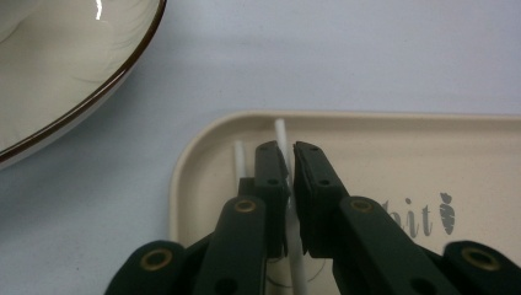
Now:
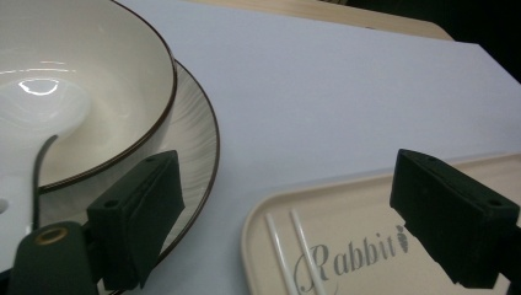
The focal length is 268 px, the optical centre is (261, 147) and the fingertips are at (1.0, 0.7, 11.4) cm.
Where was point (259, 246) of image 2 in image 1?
[213, 184]
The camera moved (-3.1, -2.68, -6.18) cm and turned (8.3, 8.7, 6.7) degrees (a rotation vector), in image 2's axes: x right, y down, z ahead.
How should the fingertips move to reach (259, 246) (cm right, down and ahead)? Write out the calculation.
In image 1: (213, 184)
Lens distortion: small
Without the rotation = (213, 184) rotated by (-8.3, -8.7, -6.7) degrees = (175, 235)
Parallax in x = 175 - 259 = -84 px
Pixels from centre = 175 - 261 = -86 px
Depth = (focal length · move right - pixels from centre · move ahead) / parallax = (268 · (-3.1) - (-86) · (-6.18)) / (-84) = (-830.8 - 531.48) / (-84) = -1362.28 / (-84) = 16.2 cm
Right of the camera = (x - centre x) · depth / focal length = (259 - 261) · 16.2 / 268 = -0.1 cm
Down from the camera = (y - centre y) · depth / focal length = (246 - 147) · 16.2 / 268 = 6.0 cm
Offset = (right, down, depth) - fingertips = (-0.1, 6.0, 16.2) - (1.0, 0.7, 11.4) = (-1.1, 5.3, 4.8) cm
Would closing now pinch that exact spot? no
